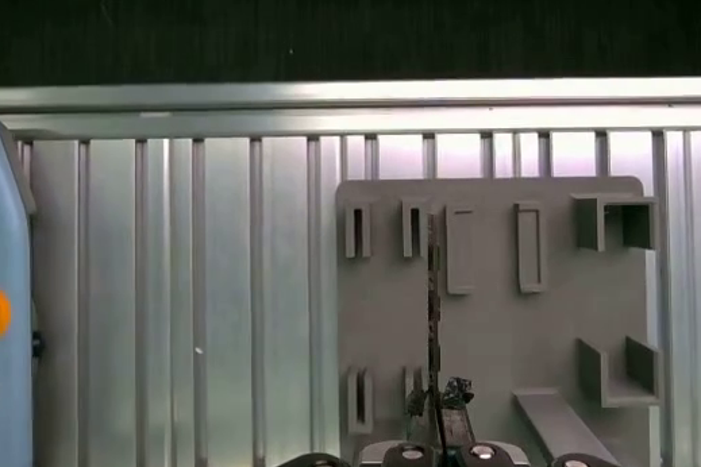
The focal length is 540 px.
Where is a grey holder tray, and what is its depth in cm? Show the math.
Location: (542, 284)
Endpoints: (340, 326), (645, 323)
Size in pixels = √((645 - 340)² + (326 - 323)²) = 305 px
Physical size ≈ 20.4 cm
Depth = focal length × physical size / size in pixels = 540 × 20.4 / 305 = 36.1 cm
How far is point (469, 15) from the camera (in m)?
1.172
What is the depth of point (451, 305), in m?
0.356
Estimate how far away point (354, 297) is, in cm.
35.6
